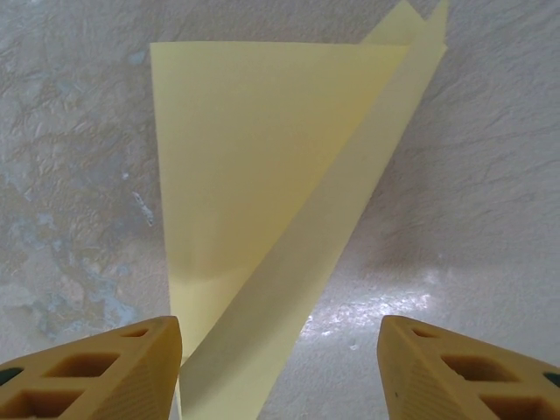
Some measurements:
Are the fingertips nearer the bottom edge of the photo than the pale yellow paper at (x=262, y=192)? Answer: Yes.
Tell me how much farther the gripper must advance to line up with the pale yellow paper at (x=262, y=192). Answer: It's 1.2 in.
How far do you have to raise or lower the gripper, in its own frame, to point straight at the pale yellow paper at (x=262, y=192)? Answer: Go 1.1 in up.
